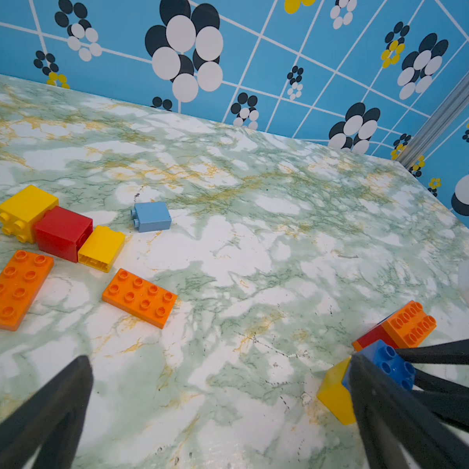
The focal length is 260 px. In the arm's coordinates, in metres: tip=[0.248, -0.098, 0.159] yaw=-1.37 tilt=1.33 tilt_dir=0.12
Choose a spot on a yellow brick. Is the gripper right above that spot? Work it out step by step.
Yellow brick: at (26, 211)
Where the gripper would land: (148, 451)
Error right in the image ≈ -0.152 m
Error up in the image ≈ 0.155 m
Image right, in the arm's axes = (cos(yaw), sin(yaw)) = (cos(-1.37), sin(-1.37)) = (0.199, -0.980)
Image up, in the arm's axes = (-sin(yaw), cos(yaw)) = (0.980, 0.199)
Move = error right · image right + error up · image up = -0.152 · (0.199, -0.980) + 0.155 · (0.980, 0.199) = (0.122, 0.180) m
Target = tip + move = (0.248, -0.098) + (0.122, 0.180) = (0.370, 0.082) m
Length of the move = √(0.122² + 0.180²) = 0.217 m
Lined up (within 0.02 m)? 0.217 ≥ 0.02, so no
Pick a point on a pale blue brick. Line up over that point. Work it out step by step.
Pale blue brick: at (152, 217)
Where the gripper would land: (148, 451)
Error right in the image ≈ -0.037 m
Error up in the image ≈ 0.203 m
Image right, in the arm's axes = (cos(yaw), sin(yaw)) = (cos(-1.37), sin(-1.37)) = (0.199, -0.980)
Image up, in the arm's axes = (-sin(yaw), cos(yaw)) = (0.980, 0.199)
Move = error right · image right + error up · image up = -0.037 · (0.199, -0.980) + 0.203 · (0.980, 0.199) = (0.192, 0.077) m
Target = tip + move = (0.248, -0.098) + (0.192, 0.077) = (0.440, -0.021) m
Length of the move = √(0.192² + 0.077²) = 0.207 m
Lined up already (within 0.02 m)? 0.207 ≥ 0.02, so no
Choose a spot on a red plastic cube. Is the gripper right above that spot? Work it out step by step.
Red plastic cube: at (62, 233)
Where the gripper would land: (148, 451)
Error right in the image ≈ -0.114 m
Error up in the image ≈ 0.141 m
Image right, in the arm's axes = (cos(yaw), sin(yaw)) = (cos(-1.37), sin(-1.37)) = (0.199, -0.980)
Image up, in the arm's axes = (-sin(yaw), cos(yaw)) = (0.980, 0.199)
Move = error right · image right + error up · image up = -0.114 · (0.199, -0.980) + 0.141 · (0.980, 0.199) = (0.115, 0.140) m
Target = tip + move = (0.248, -0.098) + (0.115, 0.140) = (0.363, 0.042) m
Length of the move = √(0.115² + 0.140²) = 0.181 m
Lined up (within 0.02 m)? 0.181 ≥ 0.02, so no
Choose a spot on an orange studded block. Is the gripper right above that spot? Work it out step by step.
Orange studded block: at (409, 324)
Where the gripper would land: (148, 451)
Error right in the image ≈ 0.245 m
Error up in the image ≈ 0.099 m
Image right, in the arm's axes = (cos(yaw), sin(yaw)) = (cos(-1.37), sin(-1.37)) = (0.199, -0.980)
Image up, in the arm's axes = (-sin(yaw), cos(yaw)) = (0.980, 0.199)
Move = error right · image right + error up · image up = 0.245 · (0.199, -0.980) + 0.099 · (0.980, 0.199) = (0.146, -0.220) m
Target = tip + move = (0.248, -0.098) + (0.146, -0.220) = (0.394, -0.318) m
Length of the move = √(0.146² + (-0.220)²) = 0.264 m
Lined up (within 0.02 m)? 0.264 ≥ 0.02, so no
